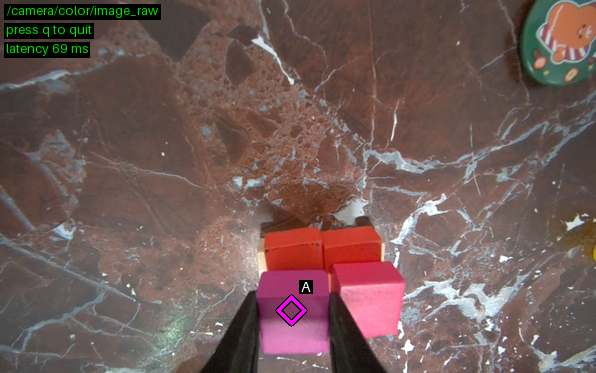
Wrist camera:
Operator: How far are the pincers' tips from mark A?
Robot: 10 mm
